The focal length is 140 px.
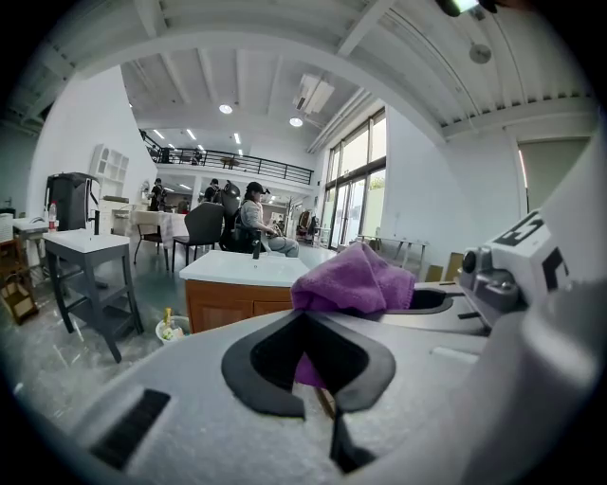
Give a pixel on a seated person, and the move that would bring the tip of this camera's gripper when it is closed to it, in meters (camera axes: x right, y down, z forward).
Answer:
[255, 223], offset (-0.512, -0.223, 1.340)

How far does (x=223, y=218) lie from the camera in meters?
1.477

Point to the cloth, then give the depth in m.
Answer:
[357,281], 0.097 m

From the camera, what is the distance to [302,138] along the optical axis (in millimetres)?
6210

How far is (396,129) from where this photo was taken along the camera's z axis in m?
2.366

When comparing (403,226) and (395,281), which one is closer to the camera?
(395,281)

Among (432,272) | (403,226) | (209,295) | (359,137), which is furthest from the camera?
(359,137)

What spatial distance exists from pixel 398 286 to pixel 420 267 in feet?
7.611

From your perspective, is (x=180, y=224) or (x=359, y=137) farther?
(x=359, y=137)

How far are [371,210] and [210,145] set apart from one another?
7.423 m

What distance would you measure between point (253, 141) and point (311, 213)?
435.7 cm

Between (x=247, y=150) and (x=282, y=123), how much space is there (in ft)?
6.861

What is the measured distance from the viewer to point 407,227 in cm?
224.4

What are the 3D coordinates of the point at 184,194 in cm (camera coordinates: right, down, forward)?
(-551.5, -206.7, 534.6)

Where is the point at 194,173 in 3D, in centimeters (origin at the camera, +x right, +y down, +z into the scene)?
(-466.9, -281.5, 496.6)

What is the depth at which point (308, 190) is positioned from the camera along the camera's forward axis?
670.4cm

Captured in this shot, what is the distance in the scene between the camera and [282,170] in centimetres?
634.3

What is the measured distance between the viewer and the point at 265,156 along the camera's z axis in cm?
602.2

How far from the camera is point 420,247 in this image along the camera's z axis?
1.913 meters
